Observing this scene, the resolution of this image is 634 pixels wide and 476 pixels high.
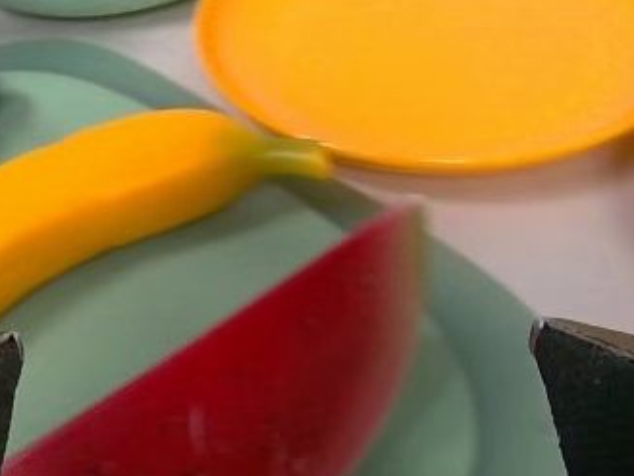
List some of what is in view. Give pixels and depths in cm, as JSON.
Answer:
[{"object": "watermelon", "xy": [218, 440], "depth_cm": 15.6}]

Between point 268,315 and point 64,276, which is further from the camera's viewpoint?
point 64,276

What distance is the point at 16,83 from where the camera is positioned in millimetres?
320

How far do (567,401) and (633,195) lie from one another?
0.593 ft

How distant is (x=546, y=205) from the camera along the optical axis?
259 mm

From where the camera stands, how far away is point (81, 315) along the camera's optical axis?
9.18 inches

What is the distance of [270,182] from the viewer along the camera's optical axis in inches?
10.61

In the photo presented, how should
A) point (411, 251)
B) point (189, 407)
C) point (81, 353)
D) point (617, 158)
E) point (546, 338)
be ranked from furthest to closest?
point (617, 158) > point (81, 353) > point (411, 251) > point (189, 407) > point (546, 338)

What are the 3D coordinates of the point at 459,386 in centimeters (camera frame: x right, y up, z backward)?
(3.8, -4.0, -21.1)

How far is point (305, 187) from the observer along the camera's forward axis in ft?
0.878

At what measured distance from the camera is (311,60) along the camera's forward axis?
1.055ft

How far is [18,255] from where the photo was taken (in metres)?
0.221

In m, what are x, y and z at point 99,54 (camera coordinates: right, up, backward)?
(-0.096, 0.081, -0.335)

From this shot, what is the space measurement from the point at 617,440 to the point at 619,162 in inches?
8.00

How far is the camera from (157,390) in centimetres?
14.9

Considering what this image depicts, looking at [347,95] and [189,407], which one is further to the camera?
[347,95]

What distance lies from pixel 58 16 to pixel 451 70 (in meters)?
0.182
